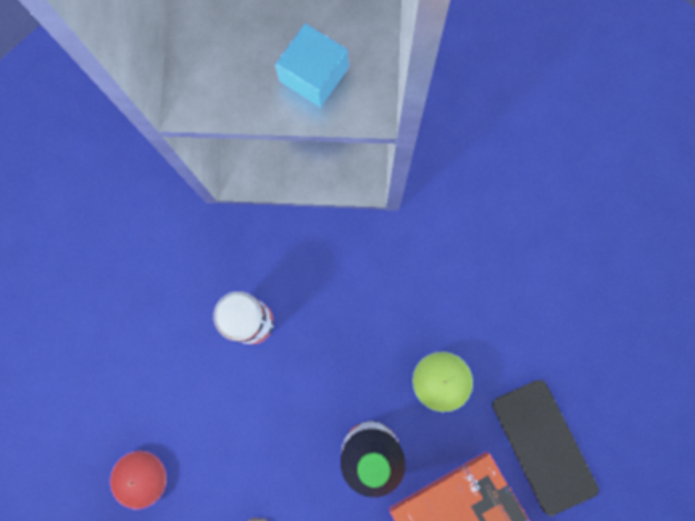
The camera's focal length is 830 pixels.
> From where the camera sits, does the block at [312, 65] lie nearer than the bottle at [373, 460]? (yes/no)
yes
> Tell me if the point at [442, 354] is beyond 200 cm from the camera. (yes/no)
no
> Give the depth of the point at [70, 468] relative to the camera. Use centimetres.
approximately 101.7 cm
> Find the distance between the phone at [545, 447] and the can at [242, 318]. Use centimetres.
approximately 39.1 cm
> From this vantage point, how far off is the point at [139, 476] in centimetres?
approximately 95.8 cm
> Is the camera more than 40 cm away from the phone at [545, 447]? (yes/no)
yes
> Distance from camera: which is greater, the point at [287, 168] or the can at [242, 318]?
the point at [287, 168]
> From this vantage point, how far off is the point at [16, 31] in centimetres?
approximately 185.7 cm
